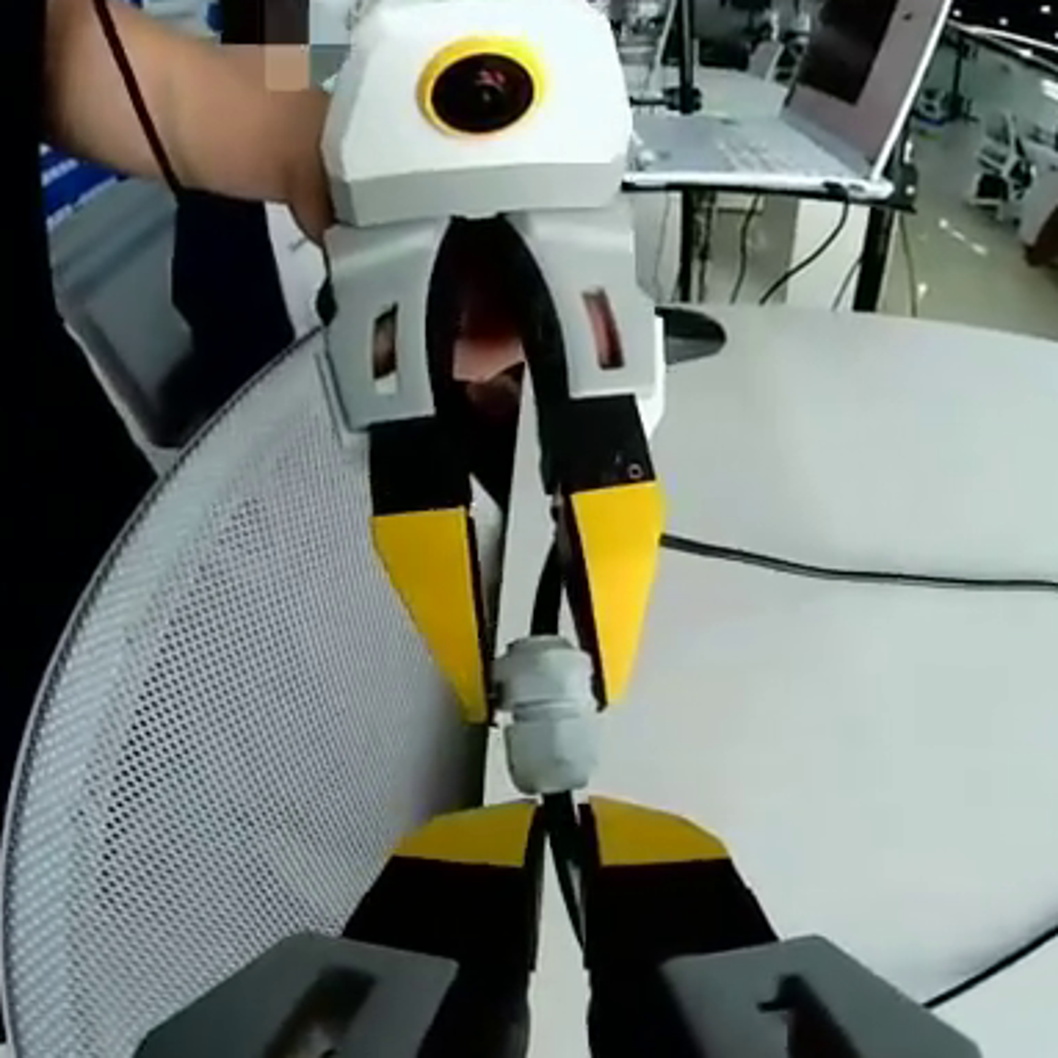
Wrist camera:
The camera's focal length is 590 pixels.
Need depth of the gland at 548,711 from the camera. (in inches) 4.5 in
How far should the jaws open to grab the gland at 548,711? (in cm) 2.1 cm
